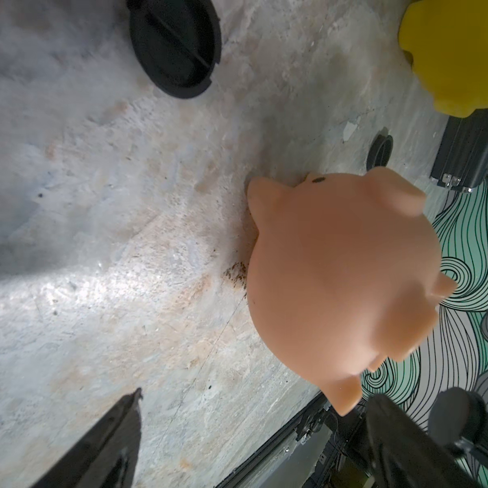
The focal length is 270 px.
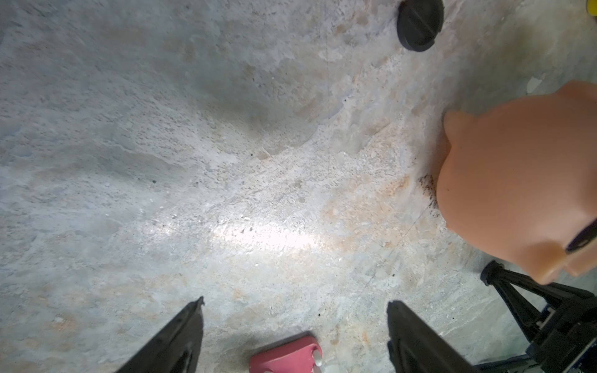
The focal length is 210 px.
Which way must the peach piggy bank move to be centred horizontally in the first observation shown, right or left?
Left
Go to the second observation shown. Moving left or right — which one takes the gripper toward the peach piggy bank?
Right
